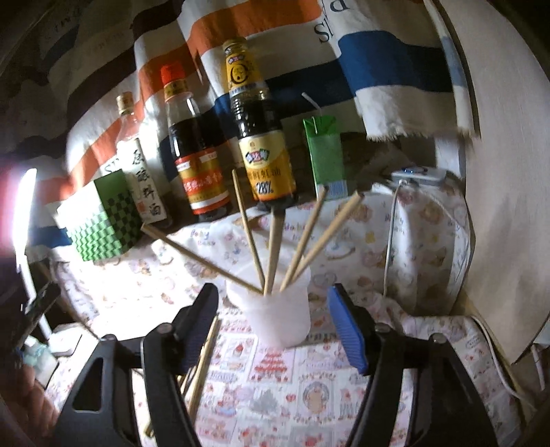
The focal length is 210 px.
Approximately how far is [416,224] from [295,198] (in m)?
0.168

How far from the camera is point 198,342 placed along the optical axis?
8.1 cm

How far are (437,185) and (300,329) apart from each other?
257mm

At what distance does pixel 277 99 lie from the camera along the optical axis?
0.835 ft

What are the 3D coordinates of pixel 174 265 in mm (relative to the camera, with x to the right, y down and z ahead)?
(-160, 55, 309)

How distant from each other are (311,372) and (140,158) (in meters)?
0.372

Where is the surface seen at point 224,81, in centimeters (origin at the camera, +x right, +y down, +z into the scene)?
(-6.6, -20.3, 22.5)

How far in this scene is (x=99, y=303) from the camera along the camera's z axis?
385mm

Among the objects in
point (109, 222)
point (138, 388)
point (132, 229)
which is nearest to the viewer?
point (138, 388)

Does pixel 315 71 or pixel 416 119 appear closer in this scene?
pixel 416 119

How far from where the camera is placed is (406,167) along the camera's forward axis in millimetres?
265

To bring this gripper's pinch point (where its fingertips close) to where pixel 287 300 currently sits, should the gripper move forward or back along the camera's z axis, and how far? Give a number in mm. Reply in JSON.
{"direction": "forward", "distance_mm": 72}

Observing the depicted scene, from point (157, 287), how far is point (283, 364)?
0.262 metres

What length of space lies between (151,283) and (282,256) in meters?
0.252

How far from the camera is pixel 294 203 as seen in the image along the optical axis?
0.902 ft

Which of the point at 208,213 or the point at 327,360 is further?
the point at 208,213

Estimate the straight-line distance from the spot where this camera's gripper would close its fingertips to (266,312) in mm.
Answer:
87

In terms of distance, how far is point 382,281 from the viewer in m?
0.283

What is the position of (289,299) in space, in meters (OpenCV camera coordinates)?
(0.016, 0.068, 0.203)

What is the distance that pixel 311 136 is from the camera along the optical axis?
227mm

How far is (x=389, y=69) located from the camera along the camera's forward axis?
13.3 cm

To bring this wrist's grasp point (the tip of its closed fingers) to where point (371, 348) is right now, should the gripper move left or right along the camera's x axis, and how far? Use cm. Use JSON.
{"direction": "right", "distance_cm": 3.7}

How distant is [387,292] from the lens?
0.290 meters

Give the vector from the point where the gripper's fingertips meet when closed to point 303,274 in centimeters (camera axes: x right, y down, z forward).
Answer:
(3.0, 0.8, 8.5)

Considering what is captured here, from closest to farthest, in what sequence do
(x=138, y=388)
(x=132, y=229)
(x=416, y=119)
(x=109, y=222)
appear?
(x=416, y=119), (x=138, y=388), (x=109, y=222), (x=132, y=229)

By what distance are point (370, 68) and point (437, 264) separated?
29.9cm
